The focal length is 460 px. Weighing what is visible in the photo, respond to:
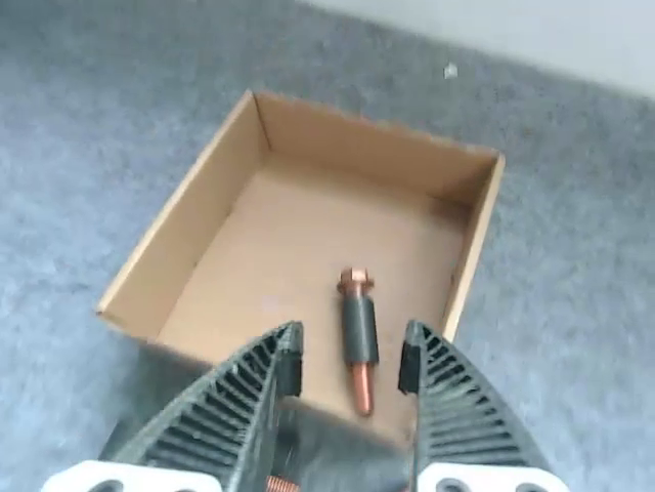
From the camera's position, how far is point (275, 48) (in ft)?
1.227

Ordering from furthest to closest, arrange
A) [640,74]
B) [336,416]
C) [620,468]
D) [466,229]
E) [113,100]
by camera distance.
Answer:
[113,100], [640,74], [466,229], [620,468], [336,416]

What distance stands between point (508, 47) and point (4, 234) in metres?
0.369

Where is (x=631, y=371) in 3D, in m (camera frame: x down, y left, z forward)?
(0.063, -0.148, 0.233)

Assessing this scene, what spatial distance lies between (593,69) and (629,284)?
6.39 inches

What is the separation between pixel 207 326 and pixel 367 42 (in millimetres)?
257

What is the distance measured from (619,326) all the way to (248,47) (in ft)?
1.079

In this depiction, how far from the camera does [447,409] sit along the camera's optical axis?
0.293 feet

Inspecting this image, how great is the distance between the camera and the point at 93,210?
29.9 centimetres

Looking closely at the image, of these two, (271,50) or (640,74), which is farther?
(271,50)

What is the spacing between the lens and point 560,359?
0.238 m

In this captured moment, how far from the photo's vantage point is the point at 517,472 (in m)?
0.072

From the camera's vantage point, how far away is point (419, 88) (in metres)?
0.343

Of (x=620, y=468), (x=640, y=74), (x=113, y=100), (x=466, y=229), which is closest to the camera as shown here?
(x=620, y=468)

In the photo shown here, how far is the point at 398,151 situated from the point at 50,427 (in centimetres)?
23.3

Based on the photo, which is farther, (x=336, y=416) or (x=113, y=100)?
(x=113, y=100)

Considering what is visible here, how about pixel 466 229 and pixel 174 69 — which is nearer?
pixel 466 229

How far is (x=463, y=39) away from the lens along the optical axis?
0.356m

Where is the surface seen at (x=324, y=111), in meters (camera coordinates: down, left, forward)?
(-0.077, 0.008, 0.262)

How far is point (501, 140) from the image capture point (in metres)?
0.314

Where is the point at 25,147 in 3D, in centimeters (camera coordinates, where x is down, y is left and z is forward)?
(-7.1, 22.4, 33.0)

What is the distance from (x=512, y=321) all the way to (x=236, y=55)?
0.288 m

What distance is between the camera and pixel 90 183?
31.1 centimetres
